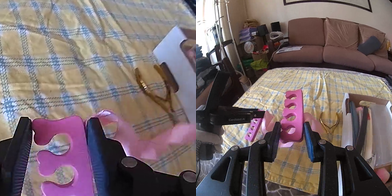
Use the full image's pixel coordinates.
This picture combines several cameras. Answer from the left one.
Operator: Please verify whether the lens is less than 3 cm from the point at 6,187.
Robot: No
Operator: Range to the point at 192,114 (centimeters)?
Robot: Approx. 27.2 cm
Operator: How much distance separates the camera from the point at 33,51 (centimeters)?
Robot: Approx. 20.2 cm
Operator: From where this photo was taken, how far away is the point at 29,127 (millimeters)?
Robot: Approx. 115 mm
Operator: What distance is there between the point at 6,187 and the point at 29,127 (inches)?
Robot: Approx. 1.9 in
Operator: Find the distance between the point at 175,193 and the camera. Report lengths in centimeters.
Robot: Approx. 7.4 cm
